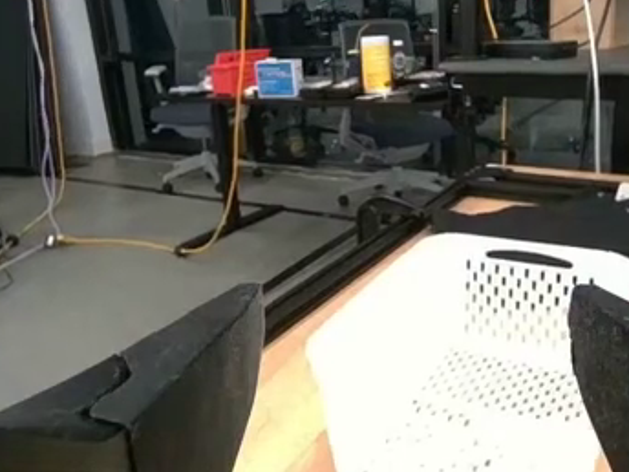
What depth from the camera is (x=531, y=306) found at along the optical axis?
1.379ft

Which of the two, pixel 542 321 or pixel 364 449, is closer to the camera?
pixel 364 449

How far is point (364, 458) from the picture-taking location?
0.308 meters

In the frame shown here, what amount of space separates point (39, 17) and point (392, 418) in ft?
14.444

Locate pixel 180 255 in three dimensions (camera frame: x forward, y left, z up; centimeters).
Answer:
(291.2, 63.4, -8.9)

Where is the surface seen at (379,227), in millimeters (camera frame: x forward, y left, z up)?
(705, -79, 10)

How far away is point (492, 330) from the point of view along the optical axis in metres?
0.441

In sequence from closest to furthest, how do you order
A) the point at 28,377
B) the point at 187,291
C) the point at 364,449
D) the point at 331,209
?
the point at 364,449 < the point at 28,377 < the point at 187,291 < the point at 331,209

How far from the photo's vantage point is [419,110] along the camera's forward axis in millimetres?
2099

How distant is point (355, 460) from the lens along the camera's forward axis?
0.312 m

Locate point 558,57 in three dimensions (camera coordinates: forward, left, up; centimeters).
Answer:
(108.5, -47.0, 34.3)

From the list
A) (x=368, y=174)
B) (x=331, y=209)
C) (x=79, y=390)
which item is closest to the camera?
(x=79, y=390)

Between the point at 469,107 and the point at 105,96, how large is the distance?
4.134 meters

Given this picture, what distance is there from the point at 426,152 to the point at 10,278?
2.263 metres

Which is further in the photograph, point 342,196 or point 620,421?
point 342,196

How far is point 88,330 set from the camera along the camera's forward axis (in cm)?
226.3

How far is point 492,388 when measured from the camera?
1.298 feet

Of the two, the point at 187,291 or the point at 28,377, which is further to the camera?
the point at 187,291

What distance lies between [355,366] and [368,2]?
11.548 feet

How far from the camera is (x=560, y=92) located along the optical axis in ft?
3.390

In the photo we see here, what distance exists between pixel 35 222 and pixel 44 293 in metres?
1.058

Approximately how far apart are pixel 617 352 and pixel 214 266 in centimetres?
272.2

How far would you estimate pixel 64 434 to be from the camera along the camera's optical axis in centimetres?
5.8
